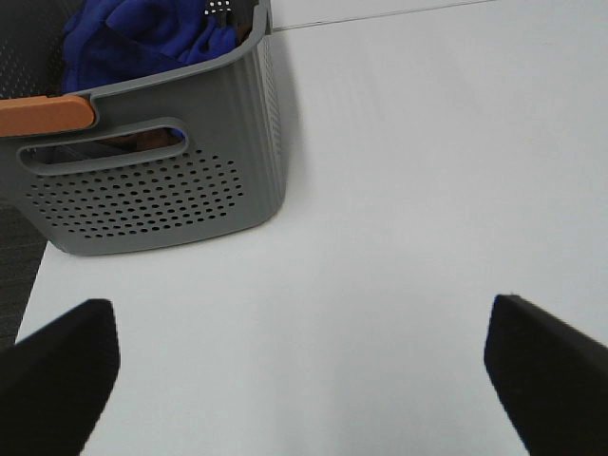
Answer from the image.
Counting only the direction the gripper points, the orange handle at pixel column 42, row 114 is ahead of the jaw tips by 20.5 cm.
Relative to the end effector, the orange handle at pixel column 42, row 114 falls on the left.
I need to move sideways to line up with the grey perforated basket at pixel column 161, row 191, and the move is 11.2 cm to the left.
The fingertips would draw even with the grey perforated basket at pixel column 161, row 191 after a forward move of 26.6 cm.
